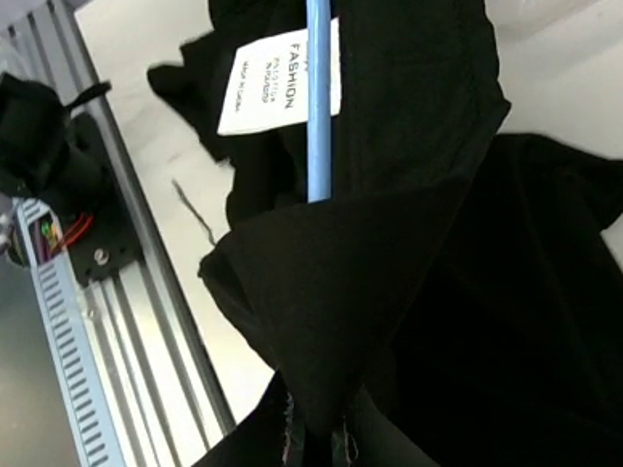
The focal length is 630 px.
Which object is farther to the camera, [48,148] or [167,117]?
[167,117]

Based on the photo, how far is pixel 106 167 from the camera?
63.9cm

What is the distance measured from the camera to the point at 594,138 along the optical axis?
49.0 cm

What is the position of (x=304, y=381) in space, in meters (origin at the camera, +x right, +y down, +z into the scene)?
(-0.001, 0.024, 0.100)

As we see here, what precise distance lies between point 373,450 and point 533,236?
0.376 m

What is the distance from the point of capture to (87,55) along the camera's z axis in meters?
0.739

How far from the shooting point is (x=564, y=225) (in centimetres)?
43.4

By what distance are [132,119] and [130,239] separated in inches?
5.77

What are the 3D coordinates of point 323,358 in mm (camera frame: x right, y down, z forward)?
(2, 20, 100)

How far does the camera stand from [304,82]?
158 millimetres

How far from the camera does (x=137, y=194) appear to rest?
2.046 ft

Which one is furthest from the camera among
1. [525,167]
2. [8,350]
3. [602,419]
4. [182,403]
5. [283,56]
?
[8,350]

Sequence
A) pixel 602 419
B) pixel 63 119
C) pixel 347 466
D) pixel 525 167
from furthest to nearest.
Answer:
pixel 63 119
pixel 525 167
pixel 602 419
pixel 347 466

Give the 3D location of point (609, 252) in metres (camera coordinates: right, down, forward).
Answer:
(0.203, 0.013, 0.423)

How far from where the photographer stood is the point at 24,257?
642 mm

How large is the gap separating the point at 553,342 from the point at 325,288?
349 mm

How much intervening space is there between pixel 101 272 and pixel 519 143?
38.4 centimetres

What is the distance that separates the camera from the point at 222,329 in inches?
20.84

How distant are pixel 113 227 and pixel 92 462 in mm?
218

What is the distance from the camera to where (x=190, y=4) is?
71.4 centimetres

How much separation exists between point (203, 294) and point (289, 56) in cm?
40.7

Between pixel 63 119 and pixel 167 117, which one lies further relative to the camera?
pixel 167 117

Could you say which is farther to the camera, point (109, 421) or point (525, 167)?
point (109, 421)
